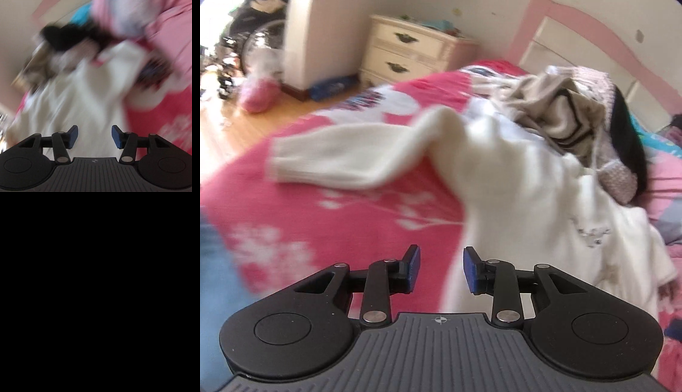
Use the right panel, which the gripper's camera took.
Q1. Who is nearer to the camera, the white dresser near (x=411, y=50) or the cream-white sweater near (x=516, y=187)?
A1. the cream-white sweater

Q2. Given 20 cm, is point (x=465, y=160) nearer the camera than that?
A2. no

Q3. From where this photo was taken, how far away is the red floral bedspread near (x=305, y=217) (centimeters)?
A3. 19.0 cm

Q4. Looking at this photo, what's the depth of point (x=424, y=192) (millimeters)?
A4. 266 mm

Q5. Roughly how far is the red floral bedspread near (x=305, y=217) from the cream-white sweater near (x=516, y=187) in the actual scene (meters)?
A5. 0.265 m

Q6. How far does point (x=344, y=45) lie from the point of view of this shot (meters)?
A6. 1.035 m

